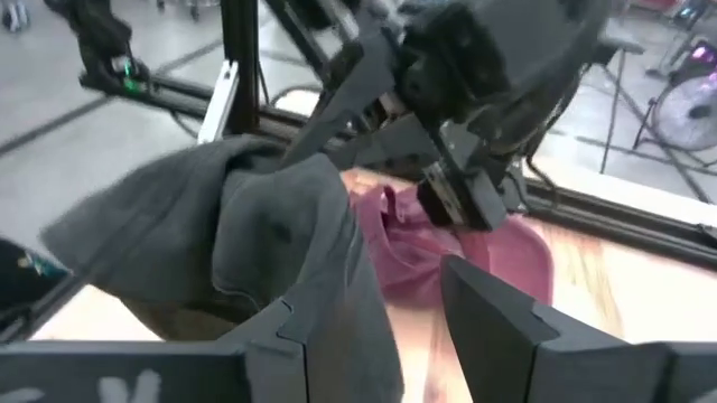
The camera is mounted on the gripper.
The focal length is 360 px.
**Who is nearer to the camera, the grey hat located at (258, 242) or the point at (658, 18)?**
The grey hat located at (258, 242).

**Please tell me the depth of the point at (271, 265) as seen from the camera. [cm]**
15.0 centimeters.

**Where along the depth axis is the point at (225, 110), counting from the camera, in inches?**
19.3 inches.

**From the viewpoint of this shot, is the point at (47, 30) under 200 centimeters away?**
No.

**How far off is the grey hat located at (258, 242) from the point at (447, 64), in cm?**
12.6 centimeters.

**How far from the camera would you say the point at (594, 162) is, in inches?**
96.8 inches.

